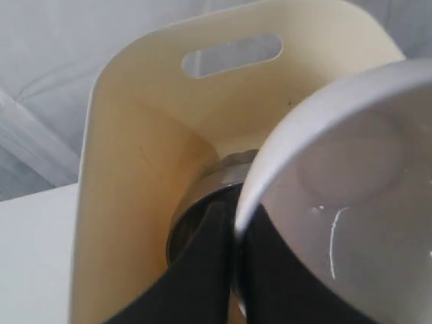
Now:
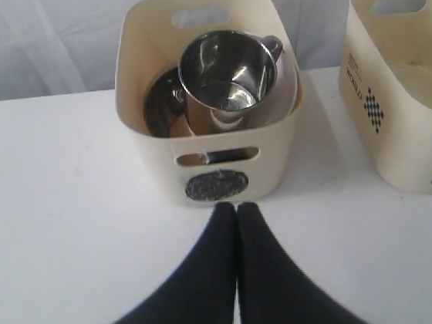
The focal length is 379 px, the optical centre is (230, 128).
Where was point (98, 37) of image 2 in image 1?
[75, 92]
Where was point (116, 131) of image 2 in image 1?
hidden
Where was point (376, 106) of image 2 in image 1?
out of view
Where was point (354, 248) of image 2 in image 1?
out of view
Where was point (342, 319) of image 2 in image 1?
on the gripper
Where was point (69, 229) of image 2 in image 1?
out of view
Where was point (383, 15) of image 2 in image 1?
out of view
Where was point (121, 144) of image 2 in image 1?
hidden
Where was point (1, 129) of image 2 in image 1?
out of view
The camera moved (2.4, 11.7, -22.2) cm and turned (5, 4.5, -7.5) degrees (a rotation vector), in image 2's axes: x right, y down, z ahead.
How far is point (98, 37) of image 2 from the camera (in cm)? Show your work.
In image 1: (75, 92)
Lens distortion: small
With the camera's turn undone = (75, 92) rotated by (-5, -4.5, 7.5) degrees = (44, 102)
Parallax in y = 102 - 37 = 65 px
Pixels from centre = 102 - 128 = -26 px
Depth = (focal length * move down - pixels from centre * move ahead) / parallax = (379 * 11.7 - (-26) * (-22.2)) / 65 = (4434.3 - 577.2) / 65 = 3857.1 / 65 = 59.3 cm
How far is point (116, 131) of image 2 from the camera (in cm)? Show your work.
In image 1: hidden, so can't triangulate
Depth by eye ≈ 52.6 cm
